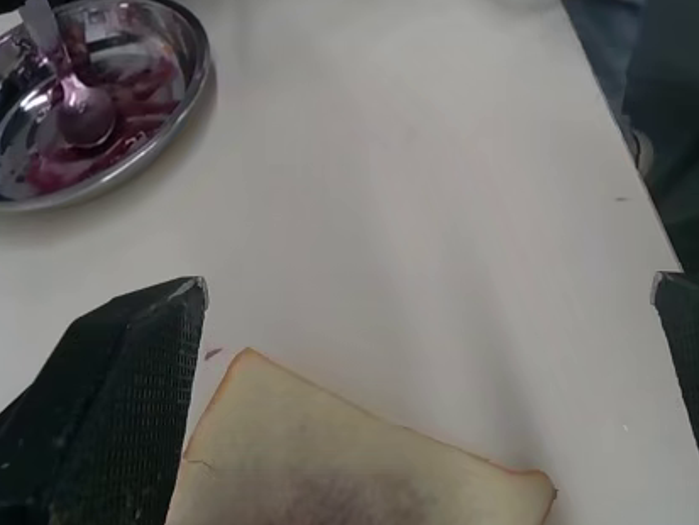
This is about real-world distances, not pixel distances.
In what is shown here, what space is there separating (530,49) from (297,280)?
0.490ft

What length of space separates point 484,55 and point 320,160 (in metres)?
0.090

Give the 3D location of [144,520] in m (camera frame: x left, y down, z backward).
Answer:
(0.023, 0.029, -0.077)

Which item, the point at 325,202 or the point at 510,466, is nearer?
the point at 510,466

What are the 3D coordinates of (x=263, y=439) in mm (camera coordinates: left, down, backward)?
(26, 54, -208)

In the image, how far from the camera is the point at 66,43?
1.078 feet

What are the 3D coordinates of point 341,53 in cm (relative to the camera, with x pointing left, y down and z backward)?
(0.4, -9.9, -31.5)

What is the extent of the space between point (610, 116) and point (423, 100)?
7.7 centimetres

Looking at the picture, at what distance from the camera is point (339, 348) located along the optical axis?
0.229 m

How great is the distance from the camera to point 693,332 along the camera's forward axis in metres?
0.090

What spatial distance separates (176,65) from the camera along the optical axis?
32.0 cm

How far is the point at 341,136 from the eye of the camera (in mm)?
284

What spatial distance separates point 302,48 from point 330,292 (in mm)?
140

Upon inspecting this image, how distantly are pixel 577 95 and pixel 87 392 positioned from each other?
0.252 meters

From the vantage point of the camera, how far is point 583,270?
8.89 inches

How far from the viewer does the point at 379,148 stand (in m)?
0.276

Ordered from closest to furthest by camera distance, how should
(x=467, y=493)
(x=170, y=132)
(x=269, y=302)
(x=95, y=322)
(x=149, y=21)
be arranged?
1. (x=95, y=322)
2. (x=467, y=493)
3. (x=269, y=302)
4. (x=170, y=132)
5. (x=149, y=21)

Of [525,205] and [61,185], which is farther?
[61,185]

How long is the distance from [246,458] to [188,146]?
15.1cm

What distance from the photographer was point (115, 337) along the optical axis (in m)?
0.075

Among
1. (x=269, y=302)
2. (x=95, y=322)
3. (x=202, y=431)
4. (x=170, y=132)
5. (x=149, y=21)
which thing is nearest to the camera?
(x=95, y=322)

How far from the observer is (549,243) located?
235 millimetres

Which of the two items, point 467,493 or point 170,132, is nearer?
point 467,493
